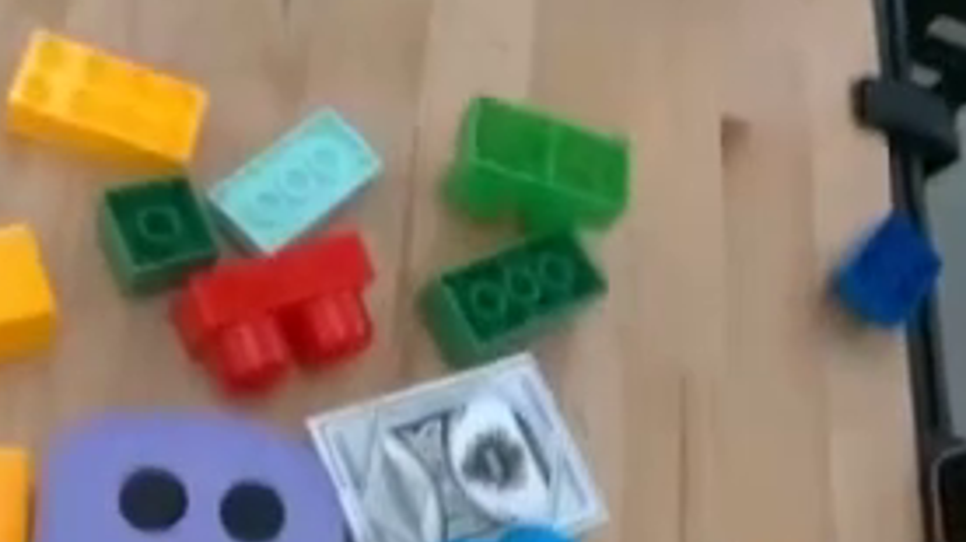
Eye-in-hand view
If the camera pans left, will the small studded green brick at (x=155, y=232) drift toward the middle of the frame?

yes

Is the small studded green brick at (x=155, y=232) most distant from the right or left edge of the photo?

right

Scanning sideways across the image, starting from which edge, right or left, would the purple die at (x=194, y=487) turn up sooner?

left

